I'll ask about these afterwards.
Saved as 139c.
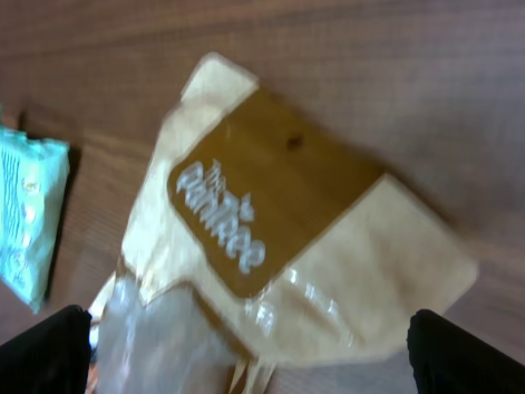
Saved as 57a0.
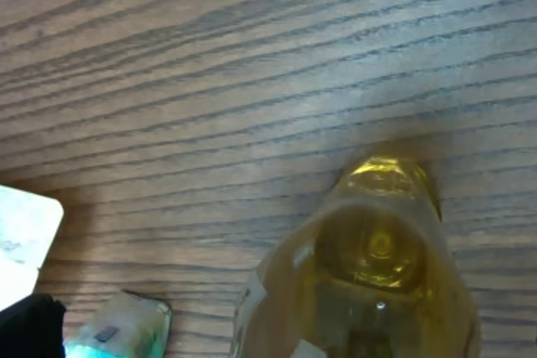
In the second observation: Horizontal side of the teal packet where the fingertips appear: right
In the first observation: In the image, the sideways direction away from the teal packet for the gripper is right.
